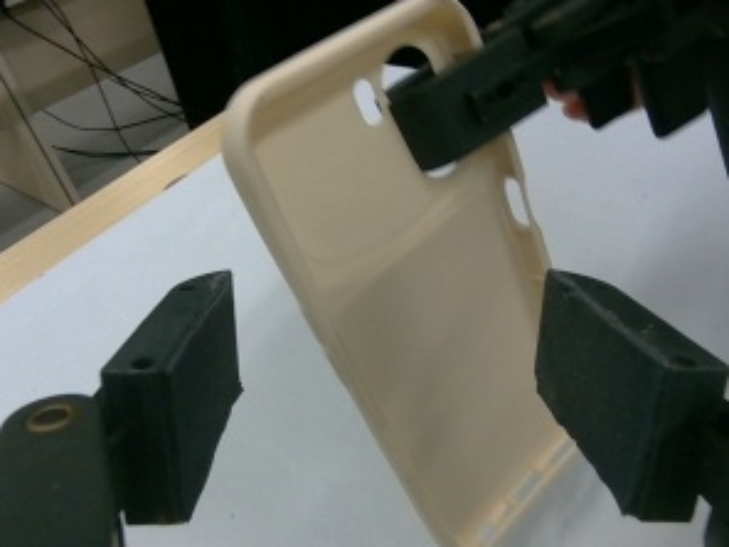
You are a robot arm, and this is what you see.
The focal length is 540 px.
Query: Based on this photo, what's the distance between the spot at 289,48 and the spot at 634,508 (metres)? Leave out the unit.
Result: 1.476
Query: please estimate depth for the spot at 454,107
(Unit: metres) Leave out the unit.
Result: 0.144
Query: Say the depth of the spot at 257,326. (Unit: metres) Leave out the unit.
Result: 0.322
Query: Can you tell how far the spot at 439,240 is from the camera (metres)? Leave out the unit.
Result: 0.162
Query: Where along the depth axis is the spot at 18,259, counting from the camera (metres)? Leave out the unit.
Result: 0.437
Query: From the camera, how far is the spot at 289,48 (metres)? Leave out the unit.
Result: 1.390
Query: Tell me the distance from the viewpoint to the spot at 634,508. (Unit: metres) Leave out the unit.
Result: 0.072
Query: If you stretched a string from the spot at 326,67 straight to the spot at 257,326, how long would it be (metres)? Leave out the unit.
Result: 0.214
